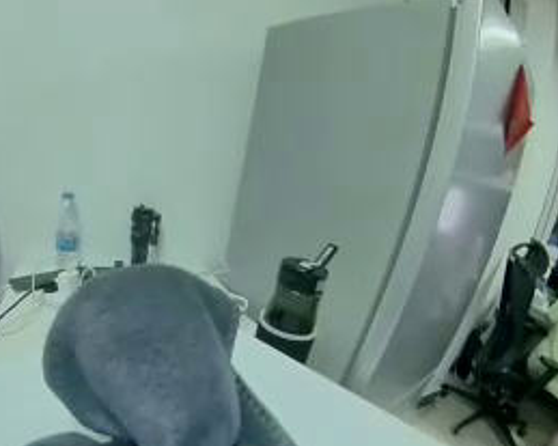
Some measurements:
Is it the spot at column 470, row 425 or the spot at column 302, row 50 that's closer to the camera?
spot at column 302, row 50
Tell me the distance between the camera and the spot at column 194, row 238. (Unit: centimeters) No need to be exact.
102
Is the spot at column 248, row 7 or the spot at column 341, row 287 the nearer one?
spot at column 341, row 287
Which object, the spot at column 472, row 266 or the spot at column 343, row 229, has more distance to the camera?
spot at column 472, row 266
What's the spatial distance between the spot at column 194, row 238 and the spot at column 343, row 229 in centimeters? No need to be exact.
53
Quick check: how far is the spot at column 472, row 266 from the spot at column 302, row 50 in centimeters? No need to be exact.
65
